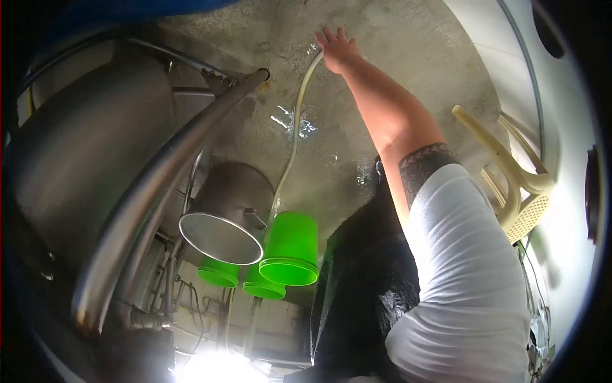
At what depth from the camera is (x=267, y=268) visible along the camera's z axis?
3.264 ft

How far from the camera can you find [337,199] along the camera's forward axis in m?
0.935

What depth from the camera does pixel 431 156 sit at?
0.559 ft

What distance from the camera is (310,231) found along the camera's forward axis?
102.3 cm

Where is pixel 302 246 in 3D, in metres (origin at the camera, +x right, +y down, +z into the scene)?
(0.003, 0.256, 0.971)

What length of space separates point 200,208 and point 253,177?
0.282m

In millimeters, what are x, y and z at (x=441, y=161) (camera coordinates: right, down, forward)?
(147, -35, 165)

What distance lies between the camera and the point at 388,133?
235mm

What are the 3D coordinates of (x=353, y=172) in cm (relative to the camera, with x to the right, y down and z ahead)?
(21.5, -9.3, 80.0)

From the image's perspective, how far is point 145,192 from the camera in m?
0.154

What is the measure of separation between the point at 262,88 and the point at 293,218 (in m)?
0.674

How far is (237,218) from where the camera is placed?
26.23 inches

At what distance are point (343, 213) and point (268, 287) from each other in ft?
2.230

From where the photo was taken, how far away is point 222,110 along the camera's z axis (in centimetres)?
32.8

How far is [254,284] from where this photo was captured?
1145mm
